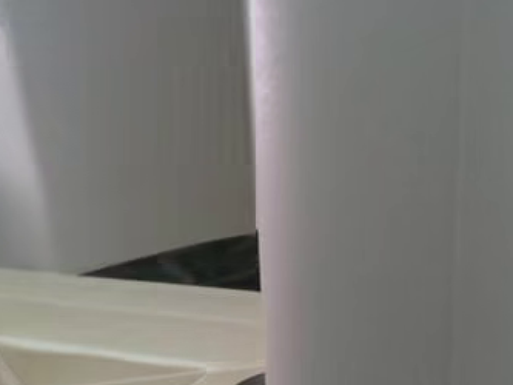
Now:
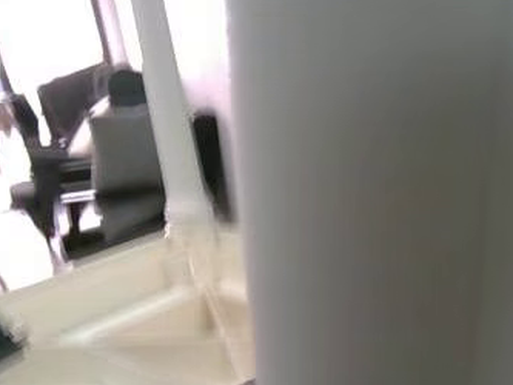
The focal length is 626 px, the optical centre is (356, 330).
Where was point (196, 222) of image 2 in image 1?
out of view
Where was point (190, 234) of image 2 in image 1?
out of view
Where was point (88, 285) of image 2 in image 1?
out of view
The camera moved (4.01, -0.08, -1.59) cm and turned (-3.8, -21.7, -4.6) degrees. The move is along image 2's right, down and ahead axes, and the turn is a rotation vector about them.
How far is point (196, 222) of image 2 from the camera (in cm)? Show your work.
Same point in image 1: out of view, so can't triangulate
Depth by eye ≈ 59.6 cm
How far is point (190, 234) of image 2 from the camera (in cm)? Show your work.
Same point in image 1: out of view, so can't triangulate
Depth by eye ≈ 59.5 cm
